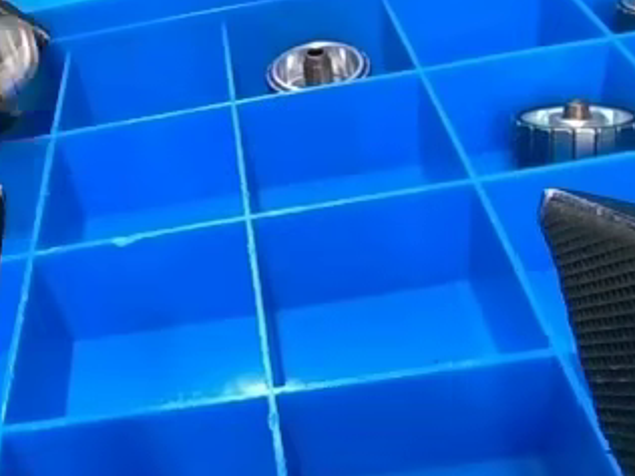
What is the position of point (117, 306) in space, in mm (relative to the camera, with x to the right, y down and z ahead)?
(-51, 17, 196)

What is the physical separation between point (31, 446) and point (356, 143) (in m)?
0.125

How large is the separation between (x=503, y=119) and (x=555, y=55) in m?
0.022

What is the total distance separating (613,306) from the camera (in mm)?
97

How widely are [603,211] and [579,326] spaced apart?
1.6cm

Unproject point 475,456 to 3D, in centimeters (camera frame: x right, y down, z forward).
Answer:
(3.0, 4.2, 16.7)

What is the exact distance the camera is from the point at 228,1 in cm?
24.2

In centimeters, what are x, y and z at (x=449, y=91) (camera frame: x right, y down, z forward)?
(3.5, -4.0, 21.8)

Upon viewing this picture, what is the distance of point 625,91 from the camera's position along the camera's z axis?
0.693 feet

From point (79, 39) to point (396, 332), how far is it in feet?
0.444

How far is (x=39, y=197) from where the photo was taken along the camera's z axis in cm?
20.3

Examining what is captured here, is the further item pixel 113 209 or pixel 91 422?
pixel 113 209

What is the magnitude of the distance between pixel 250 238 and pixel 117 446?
0.190ft

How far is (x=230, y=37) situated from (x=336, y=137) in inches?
2.04

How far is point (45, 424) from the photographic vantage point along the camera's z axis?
14.5 centimetres

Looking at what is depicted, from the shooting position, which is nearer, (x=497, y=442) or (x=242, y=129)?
(x=497, y=442)

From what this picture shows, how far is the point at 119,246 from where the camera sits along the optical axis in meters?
0.181

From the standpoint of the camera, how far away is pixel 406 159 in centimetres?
23.6

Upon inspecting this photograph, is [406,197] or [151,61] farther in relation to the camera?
[151,61]

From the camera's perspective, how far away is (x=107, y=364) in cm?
19.8

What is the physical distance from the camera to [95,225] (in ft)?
0.753
